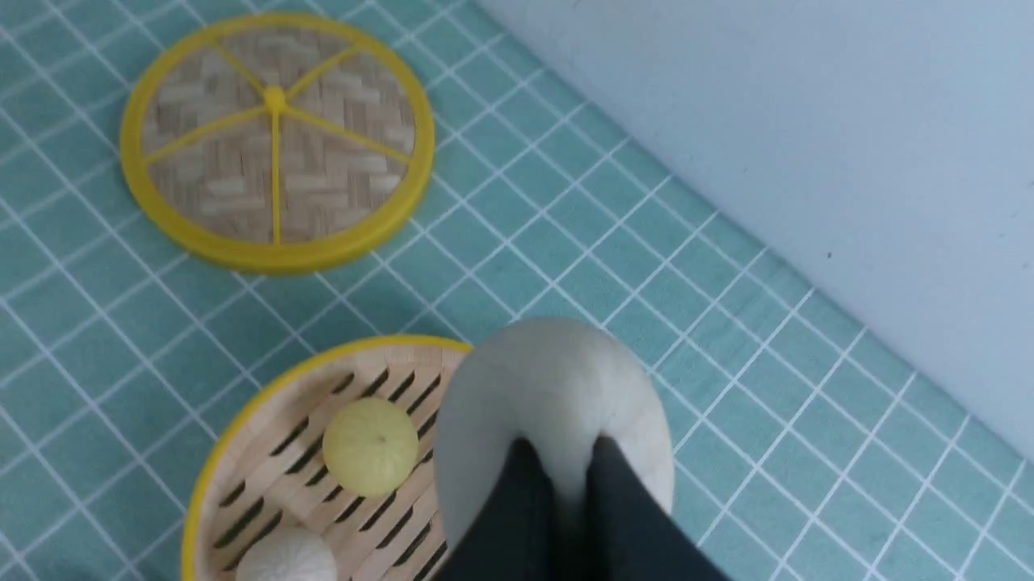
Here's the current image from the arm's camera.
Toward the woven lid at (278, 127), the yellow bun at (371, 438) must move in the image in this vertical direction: up.
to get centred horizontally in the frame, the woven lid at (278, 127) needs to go right.
